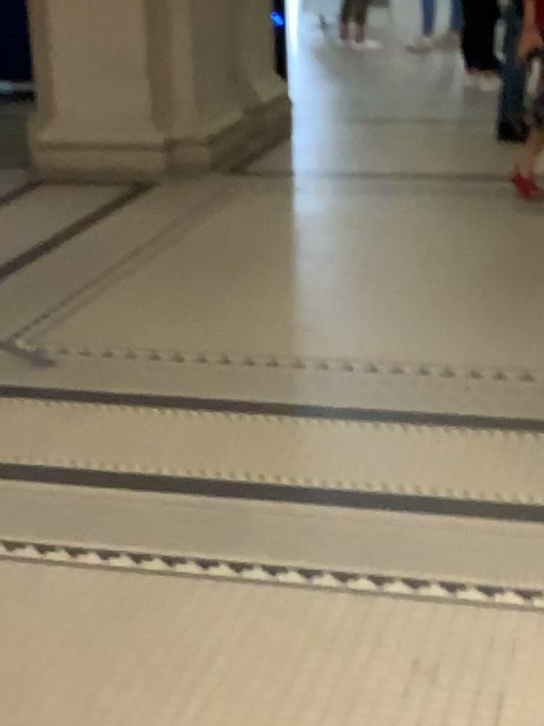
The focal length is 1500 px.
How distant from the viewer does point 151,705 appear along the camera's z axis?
2.77m

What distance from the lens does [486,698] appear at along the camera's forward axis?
9.07 feet

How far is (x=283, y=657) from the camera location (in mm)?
2943

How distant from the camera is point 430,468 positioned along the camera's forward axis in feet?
12.8

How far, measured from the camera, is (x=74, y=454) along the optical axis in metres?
4.03

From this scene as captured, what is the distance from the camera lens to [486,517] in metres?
3.58

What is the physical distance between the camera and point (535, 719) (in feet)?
8.82

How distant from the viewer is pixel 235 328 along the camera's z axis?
195 inches

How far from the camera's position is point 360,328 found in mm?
4915
